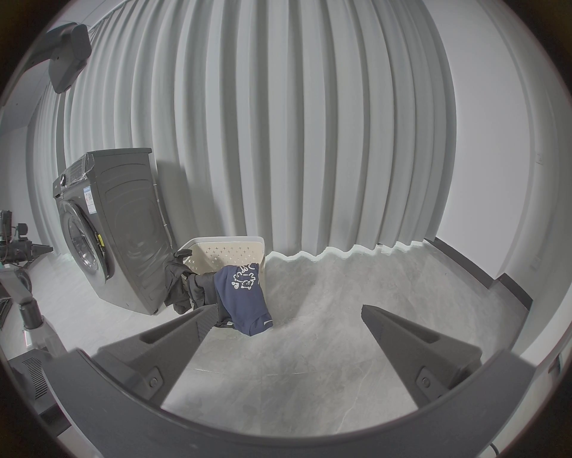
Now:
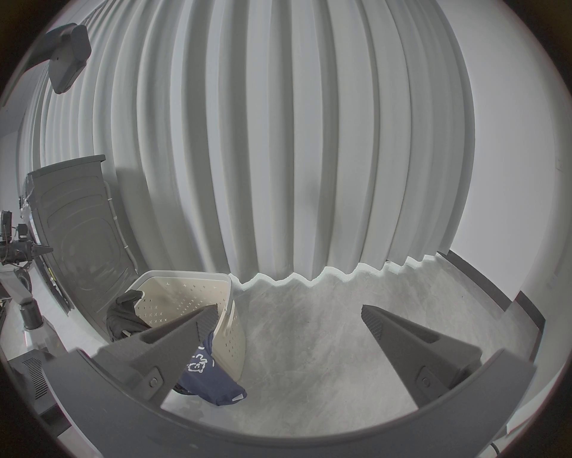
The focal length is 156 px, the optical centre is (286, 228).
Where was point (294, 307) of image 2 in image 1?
[303, 274]
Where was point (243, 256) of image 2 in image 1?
[262, 234]
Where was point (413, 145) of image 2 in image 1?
[396, 148]
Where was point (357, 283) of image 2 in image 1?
[353, 259]
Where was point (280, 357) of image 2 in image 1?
[294, 307]
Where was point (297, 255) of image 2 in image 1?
[305, 234]
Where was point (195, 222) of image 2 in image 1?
[226, 206]
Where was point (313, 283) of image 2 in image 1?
[317, 259]
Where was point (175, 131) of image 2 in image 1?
[212, 134]
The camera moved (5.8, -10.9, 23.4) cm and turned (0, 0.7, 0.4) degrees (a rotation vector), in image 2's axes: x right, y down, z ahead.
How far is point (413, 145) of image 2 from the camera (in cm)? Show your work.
In image 1: (396, 148)
Lens distortion: too large to triangulate
Depth ≈ 63.0 cm
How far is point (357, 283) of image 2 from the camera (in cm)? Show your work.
In image 1: (353, 259)
Lens distortion: too large to triangulate
Depth ≈ 86.7 cm
